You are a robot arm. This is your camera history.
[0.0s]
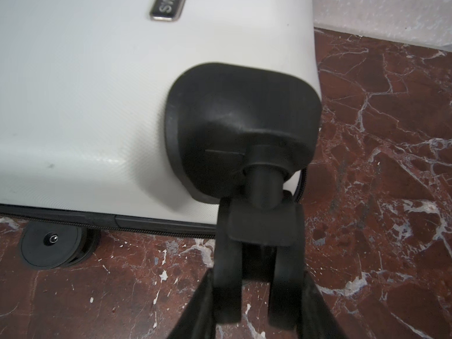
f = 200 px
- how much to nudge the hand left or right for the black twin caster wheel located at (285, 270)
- To line the gripper up with the black twin caster wheel located at (285, 270), it needs to move 1.2 centimetres to the right.
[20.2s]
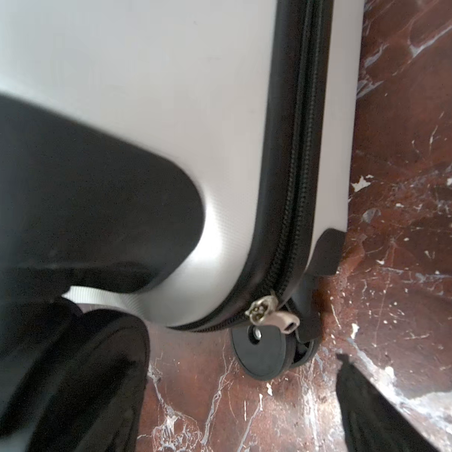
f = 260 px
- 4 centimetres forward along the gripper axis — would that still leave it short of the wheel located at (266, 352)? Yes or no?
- Yes.
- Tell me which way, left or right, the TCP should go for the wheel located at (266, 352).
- To center on the wheel located at (266, 352), the arm must translate right.
